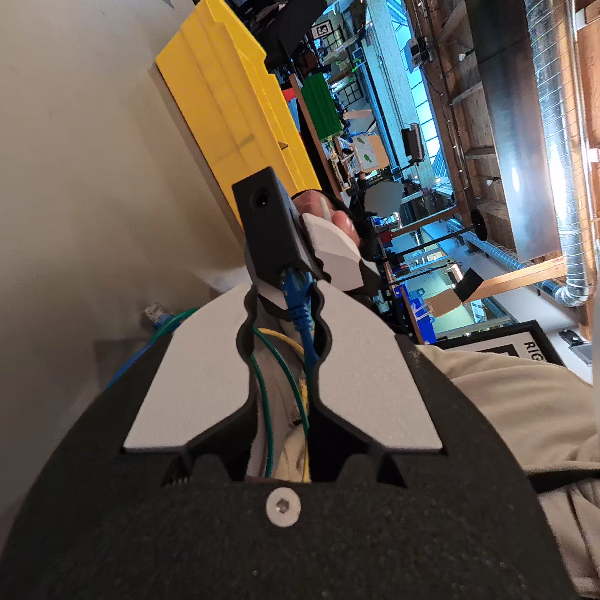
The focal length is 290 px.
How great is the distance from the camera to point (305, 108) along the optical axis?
1525 millimetres

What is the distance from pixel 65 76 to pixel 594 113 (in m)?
4.74

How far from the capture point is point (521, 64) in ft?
10.64

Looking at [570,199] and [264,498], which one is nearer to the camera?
[264,498]

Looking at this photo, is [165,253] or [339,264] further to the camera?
[165,253]

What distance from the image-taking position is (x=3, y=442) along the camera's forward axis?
0.398 feet

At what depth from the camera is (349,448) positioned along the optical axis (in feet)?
0.22

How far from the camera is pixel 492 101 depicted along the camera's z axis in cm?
349.6

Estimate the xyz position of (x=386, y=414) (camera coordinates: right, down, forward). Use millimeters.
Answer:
(20, 27, 69)

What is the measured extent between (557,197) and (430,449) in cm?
430.9

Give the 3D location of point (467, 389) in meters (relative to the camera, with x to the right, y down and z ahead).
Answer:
(0.231, 0.126, 0.410)

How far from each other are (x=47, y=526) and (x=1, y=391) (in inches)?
4.89

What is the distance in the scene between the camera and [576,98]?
284.3 cm

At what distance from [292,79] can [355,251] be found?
169.3 centimetres

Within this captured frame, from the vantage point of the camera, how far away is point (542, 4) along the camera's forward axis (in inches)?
104.05

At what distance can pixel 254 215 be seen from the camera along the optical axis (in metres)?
0.15

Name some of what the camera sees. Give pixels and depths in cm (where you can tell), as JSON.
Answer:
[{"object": "blue cord", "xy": [297, 297]}, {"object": "switch", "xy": [267, 223], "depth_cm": 14.4}, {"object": "yellow bin", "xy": [233, 100], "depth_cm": 34.8}]

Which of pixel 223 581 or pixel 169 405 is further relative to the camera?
pixel 169 405
